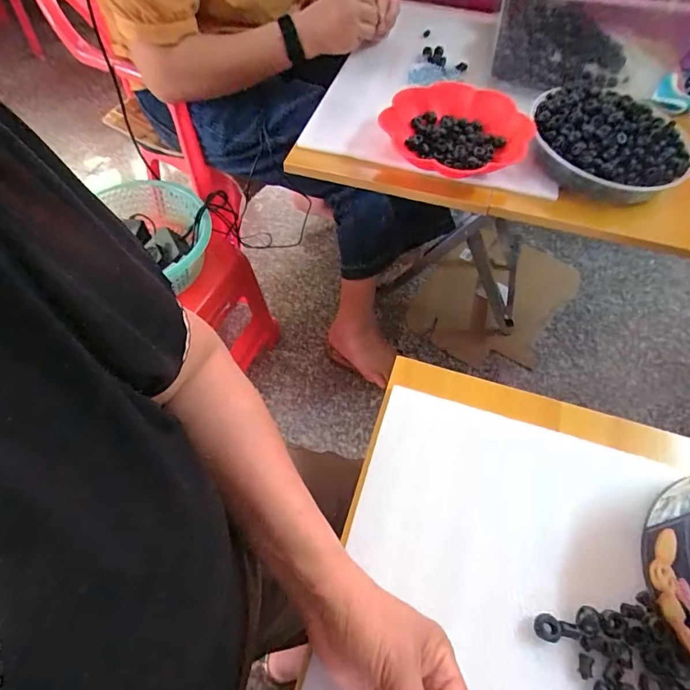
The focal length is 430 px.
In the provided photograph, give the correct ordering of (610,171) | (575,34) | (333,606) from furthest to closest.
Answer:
(575,34) > (610,171) > (333,606)

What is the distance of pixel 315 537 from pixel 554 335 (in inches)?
37.57

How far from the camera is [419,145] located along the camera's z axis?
630 mm

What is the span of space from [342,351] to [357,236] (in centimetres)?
26.2

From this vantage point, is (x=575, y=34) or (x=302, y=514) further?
(x=575, y=34)

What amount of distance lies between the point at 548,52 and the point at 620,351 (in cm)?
65.4

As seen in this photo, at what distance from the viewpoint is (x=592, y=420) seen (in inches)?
15.92

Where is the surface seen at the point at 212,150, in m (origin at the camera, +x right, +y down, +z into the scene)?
(-0.254, -0.372, 0.832)

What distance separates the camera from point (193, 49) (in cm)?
68.7

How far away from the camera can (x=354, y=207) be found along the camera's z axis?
86.5 centimetres

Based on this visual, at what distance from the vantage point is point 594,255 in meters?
1.26

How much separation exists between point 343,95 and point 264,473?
29.89 inches

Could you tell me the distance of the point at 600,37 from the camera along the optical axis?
81.3 cm

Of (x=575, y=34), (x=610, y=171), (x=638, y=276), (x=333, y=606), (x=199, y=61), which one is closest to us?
(x=333, y=606)

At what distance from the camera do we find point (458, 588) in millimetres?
338

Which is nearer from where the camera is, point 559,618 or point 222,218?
point 559,618

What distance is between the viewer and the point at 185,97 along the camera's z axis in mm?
746

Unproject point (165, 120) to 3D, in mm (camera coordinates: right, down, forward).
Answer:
(-348, -437, 845)

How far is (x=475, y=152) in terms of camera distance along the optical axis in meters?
0.62

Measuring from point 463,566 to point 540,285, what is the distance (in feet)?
3.31

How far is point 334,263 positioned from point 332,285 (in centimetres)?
8.1

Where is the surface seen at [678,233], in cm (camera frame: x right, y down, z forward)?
(48.7, -16.3, 63.5)
